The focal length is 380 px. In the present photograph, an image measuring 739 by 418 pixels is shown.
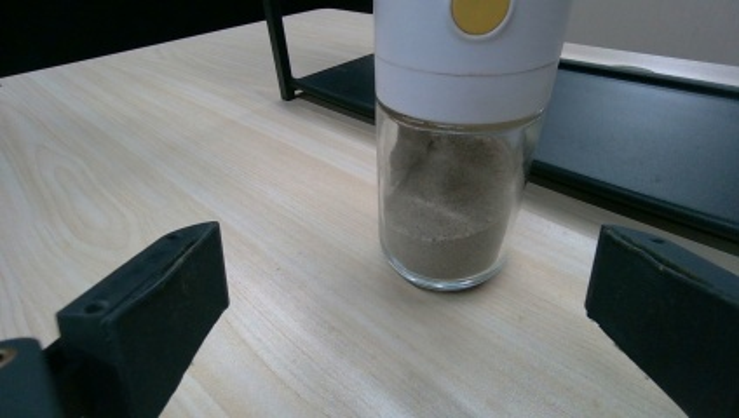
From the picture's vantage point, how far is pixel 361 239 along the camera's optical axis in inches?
8.67

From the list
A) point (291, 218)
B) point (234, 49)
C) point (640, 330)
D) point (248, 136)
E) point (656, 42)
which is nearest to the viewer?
point (640, 330)

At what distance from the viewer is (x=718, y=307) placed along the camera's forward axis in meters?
0.064

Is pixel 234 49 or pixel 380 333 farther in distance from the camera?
pixel 234 49

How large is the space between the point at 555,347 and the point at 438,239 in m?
0.068

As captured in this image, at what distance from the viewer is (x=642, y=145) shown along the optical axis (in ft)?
0.879

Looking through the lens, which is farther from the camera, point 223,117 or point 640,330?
point 223,117

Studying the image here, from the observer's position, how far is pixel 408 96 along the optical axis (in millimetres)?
138

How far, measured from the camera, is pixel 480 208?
0.159 metres

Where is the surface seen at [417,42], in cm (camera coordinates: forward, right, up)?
(12.5, 1.6, 5.5)

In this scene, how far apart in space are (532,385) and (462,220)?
0.234 ft

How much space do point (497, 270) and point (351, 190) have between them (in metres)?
0.112

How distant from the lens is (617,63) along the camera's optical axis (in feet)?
1.403

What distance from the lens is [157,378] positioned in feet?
0.217

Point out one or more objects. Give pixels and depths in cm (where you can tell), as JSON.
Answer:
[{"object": "rack", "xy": [637, 114], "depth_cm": 30.7}, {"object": "glass jar", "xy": [452, 204]}, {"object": "pale wooden worktop", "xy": [218, 166], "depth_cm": 28.8}]

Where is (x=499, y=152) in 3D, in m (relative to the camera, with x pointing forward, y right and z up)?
(0.144, 0.050, 0.022)

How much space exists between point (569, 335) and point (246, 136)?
0.904 ft

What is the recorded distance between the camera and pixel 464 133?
0.454 feet
